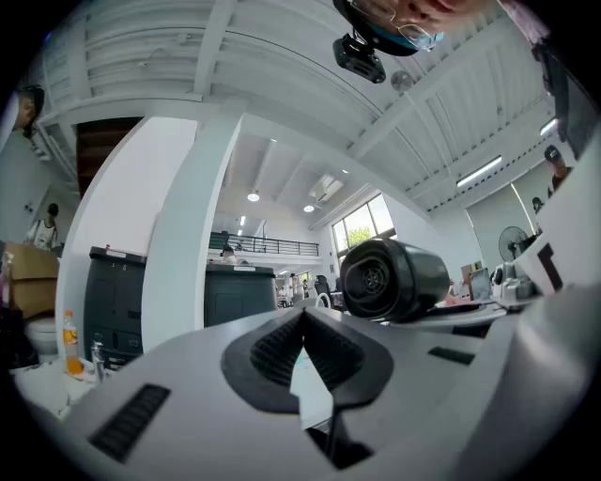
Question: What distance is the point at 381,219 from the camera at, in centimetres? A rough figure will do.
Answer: 488 centimetres

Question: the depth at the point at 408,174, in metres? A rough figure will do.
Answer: 2.06 metres

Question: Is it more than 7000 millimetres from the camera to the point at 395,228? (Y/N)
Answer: N

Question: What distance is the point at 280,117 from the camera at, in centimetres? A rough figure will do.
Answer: 114 centimetres

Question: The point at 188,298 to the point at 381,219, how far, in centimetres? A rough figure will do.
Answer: 574 centimetres

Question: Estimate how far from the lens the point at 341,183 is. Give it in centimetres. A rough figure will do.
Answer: 541 centimetres

